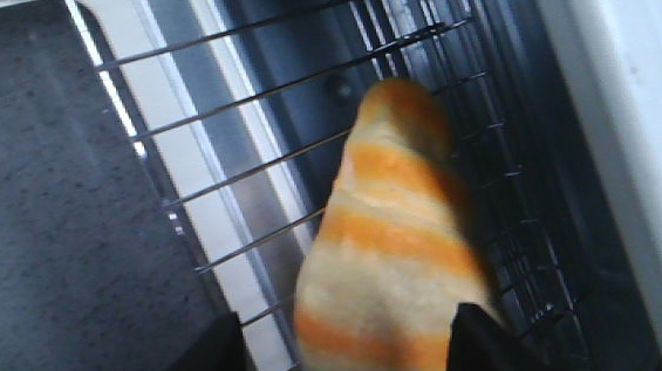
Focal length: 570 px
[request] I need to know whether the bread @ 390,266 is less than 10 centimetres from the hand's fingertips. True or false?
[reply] True
